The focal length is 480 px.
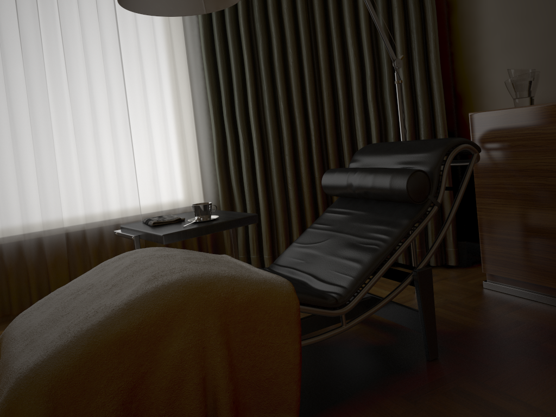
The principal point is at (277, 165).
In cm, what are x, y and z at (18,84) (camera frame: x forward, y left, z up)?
(277, 150, 46)

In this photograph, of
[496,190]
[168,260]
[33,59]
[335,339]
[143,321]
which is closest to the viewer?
[143,321]

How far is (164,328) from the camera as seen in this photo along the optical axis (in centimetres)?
128

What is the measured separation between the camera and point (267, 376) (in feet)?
4.65

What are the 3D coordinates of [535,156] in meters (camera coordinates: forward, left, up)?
(2.12, -1.14, 0.04)

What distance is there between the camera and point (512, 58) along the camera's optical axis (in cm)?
263

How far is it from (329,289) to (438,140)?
2.48 ft

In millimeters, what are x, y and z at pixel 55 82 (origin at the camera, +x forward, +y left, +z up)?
(2845, 1319, 493)

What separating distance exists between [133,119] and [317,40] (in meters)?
1.28

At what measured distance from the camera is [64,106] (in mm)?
2872

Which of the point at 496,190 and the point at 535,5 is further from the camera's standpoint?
the point at 535,5

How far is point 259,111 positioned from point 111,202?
3.63 ft

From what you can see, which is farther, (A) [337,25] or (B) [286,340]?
(A) [337,25]

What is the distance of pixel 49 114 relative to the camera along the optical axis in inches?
111

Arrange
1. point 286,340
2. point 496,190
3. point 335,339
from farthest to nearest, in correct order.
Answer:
point 496,190 > point 335,339 > point 286,340

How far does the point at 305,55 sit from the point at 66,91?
1478 mm

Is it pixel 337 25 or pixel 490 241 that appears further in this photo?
pixel 337 25

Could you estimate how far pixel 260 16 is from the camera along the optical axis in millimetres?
3053

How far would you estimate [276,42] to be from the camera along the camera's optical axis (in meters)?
3.04

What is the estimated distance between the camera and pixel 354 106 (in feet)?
9.89

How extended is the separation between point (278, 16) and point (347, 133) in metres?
0.87

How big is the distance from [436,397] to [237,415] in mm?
643

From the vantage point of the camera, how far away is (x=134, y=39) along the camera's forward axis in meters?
3.08
